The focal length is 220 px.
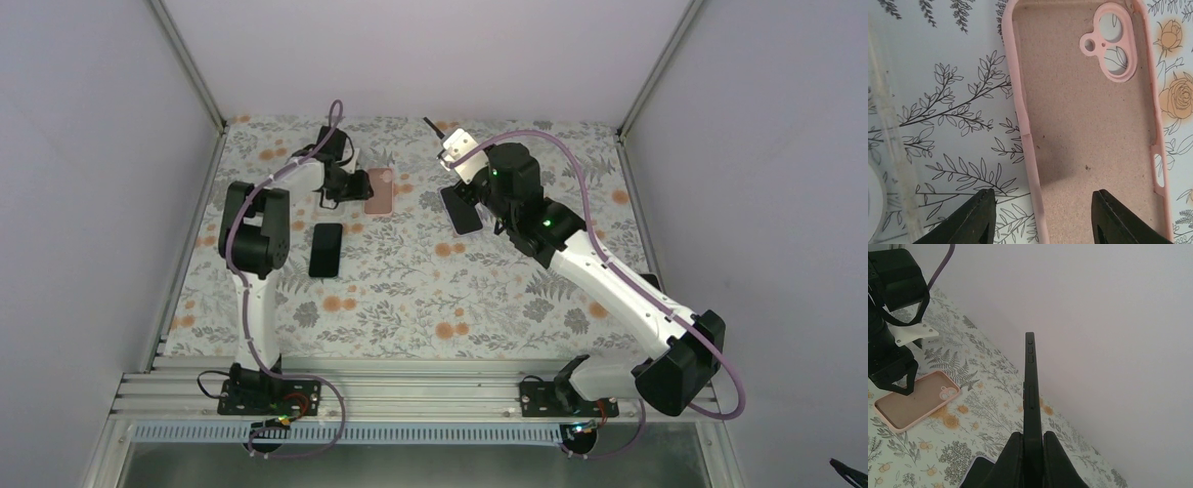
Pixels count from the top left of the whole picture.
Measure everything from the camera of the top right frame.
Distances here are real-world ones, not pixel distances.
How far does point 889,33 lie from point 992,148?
6.2cm

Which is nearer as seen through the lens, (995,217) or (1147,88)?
(995,217)

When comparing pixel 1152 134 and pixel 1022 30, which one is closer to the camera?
pixel 1022 30

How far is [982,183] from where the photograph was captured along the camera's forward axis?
10.2 cm

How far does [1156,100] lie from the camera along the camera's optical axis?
0.128m

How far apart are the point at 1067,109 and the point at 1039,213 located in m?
0.053

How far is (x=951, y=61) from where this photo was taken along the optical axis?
0.095 m

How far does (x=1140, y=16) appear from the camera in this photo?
11.8cm

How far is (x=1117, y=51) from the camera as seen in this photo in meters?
0.117

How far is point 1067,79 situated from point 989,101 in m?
0.039

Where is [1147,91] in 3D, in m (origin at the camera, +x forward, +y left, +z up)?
(0.125, -0.069, 0.018)

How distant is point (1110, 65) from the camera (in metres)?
0.117

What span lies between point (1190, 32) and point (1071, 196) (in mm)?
128

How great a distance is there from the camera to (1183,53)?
134 millimetres

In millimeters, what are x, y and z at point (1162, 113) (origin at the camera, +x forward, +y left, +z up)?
(131, -82, 5)

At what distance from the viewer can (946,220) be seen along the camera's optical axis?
0.066 metres
